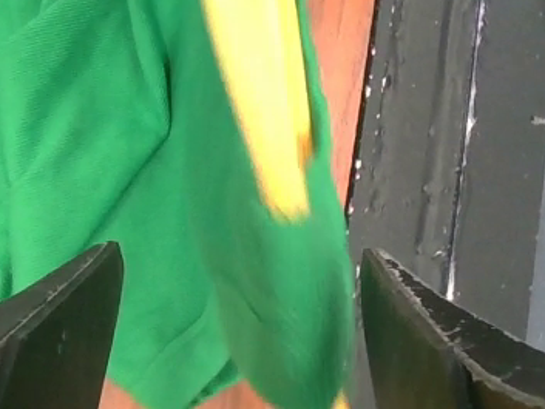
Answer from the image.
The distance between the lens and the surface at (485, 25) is 34.5 centimetres.
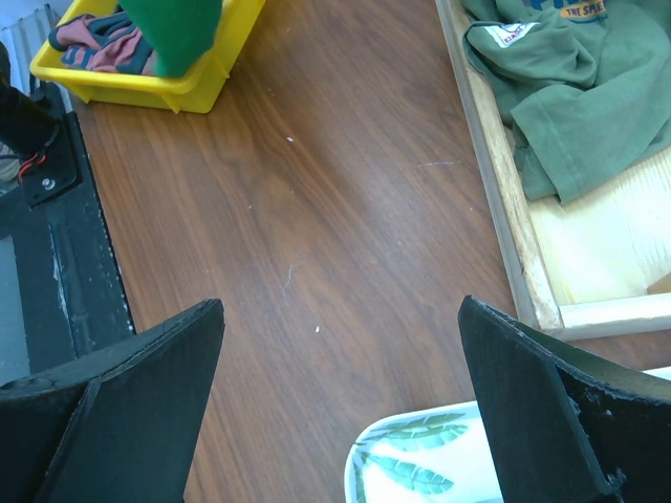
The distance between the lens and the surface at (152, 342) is 10.0 centimetres.
